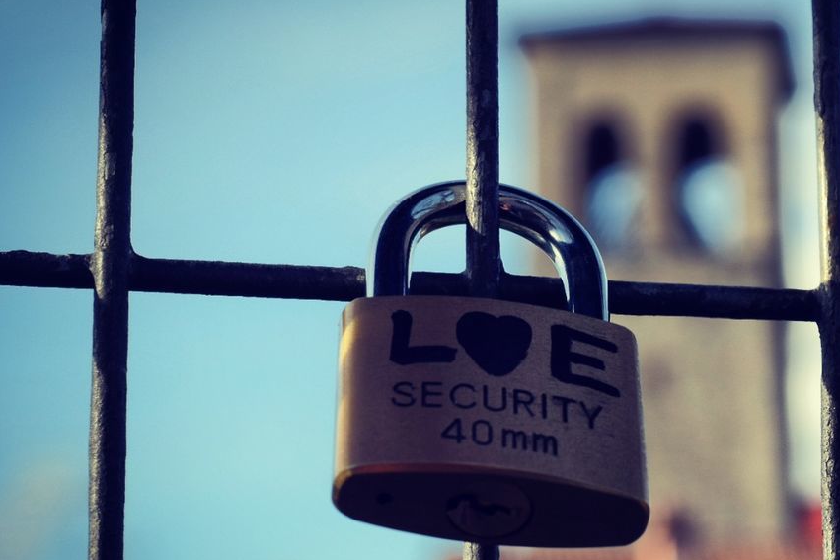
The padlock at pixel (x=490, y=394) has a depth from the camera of 36.2 centimetres.
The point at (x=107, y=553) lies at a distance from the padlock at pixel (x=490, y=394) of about 5.6 centimetres.
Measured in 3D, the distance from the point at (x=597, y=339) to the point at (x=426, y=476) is 2.9 centimetres.
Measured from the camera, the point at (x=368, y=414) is 36.1 centimetres away.
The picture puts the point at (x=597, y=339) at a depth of 36.5 centimetres.
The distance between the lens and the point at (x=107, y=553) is 36.8 centimetres.
